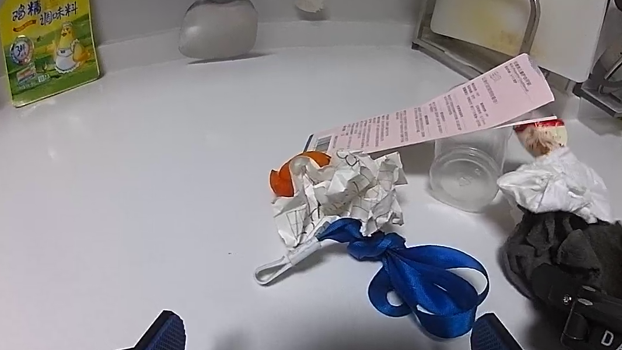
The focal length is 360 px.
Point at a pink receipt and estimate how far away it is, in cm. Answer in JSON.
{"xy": [445, 109], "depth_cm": 24.0}
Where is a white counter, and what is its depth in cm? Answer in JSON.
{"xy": [65, 203], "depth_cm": 20.5}
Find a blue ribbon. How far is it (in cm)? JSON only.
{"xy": [420, 285], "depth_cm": 16.9}
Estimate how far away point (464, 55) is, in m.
0.475
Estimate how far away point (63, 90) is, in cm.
33.1
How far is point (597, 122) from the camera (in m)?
0.460
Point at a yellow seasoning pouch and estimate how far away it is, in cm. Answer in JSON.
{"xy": [48, 28], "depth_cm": 28.3}
